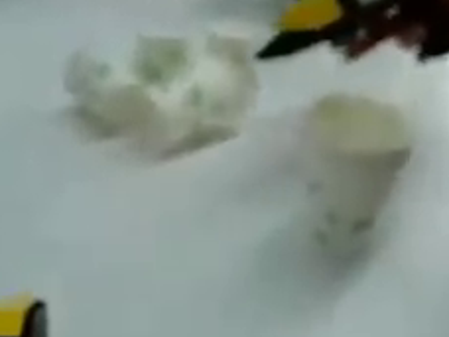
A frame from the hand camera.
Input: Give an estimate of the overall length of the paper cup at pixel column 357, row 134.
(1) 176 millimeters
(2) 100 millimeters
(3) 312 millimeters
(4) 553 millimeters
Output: (2) 100 millimeters
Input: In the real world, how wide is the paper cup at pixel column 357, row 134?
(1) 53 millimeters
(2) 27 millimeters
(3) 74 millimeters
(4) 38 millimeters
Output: (1) 53 millimeters
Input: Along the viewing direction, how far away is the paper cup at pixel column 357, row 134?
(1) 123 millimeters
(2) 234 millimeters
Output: (2) 234 millimeters
